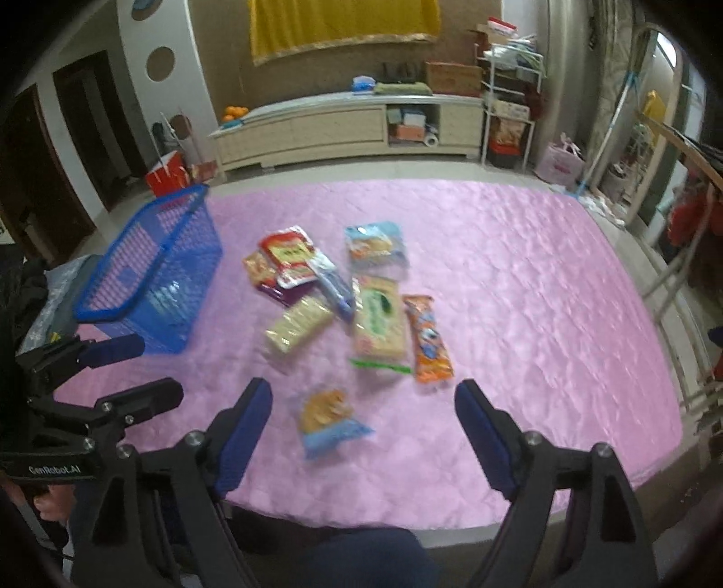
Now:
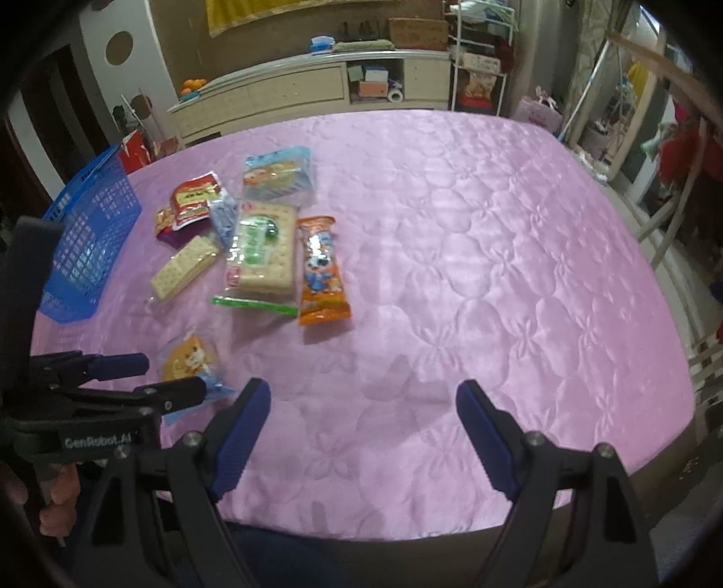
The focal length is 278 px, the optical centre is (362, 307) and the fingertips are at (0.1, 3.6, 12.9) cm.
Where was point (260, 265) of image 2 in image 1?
[383, 335]
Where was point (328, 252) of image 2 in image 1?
[434, 327]
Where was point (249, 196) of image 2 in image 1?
[357, 268]
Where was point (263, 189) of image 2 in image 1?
[367, 261]
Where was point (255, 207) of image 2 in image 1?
[367, 281]
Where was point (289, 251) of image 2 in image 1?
[400, 322]
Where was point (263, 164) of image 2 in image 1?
[363, 237]
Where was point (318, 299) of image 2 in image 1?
[431, 363]
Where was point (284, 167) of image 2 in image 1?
[383, 244]
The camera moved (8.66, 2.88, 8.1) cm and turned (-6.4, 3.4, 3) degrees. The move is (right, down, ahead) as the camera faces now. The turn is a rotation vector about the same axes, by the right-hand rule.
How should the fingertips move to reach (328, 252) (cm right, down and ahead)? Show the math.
Same point in image 1: (434, 327)
Lens distortion: small
With the camera's turn undone = (434, 327) rotated by (6.4, -3.4, -3) degrees = (417, 293)
Disparity in x = 417 − 328 = 89 px
Pixels from centre = 417 − 362 = 55 px
Depth = (focal length × move right − pixels from centre × move ahead) ÷ disparity = (278 × 8.66 − 55 × 8.1) ÷ 89 = (2407.48 − 445.5) ÷ 89 = 1961.98 ÷ 89 = 22.0 cm
Right of the camera = (x − centre x) × depth ÷ focal length = (328 − 362) × 22.0 ÷ 278 = -2.7 cm
Down from the camera = (y − centre y) × depth ÷ focal length = (252 − 307) × 22.0 ÷ 278 = -4.4 cm
From the fingertips = (right, down, depth) − fingertips = (-2.7, -4.4, 22.0) − (0.1, 3.6, 12.9) = (-2.8, -8.0, 9.1) cm
Between the fingers? no
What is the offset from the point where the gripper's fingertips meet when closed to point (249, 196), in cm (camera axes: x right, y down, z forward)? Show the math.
Same point in image 1: (357, 268)
Lens distortion: too large to triangulate
Depth ≈ 26.3 cm
Right of the camera ≈ -12.2 cm
Down from the camera ≈ -11.9 cm
From the fingertips = (right, down, depth) − fingertips = (-12.2, -11.9, 26.3) − (0.1, 3.6, 12.9) = (-12.3, -15.5, 13.4) cm
Between the fingers? no
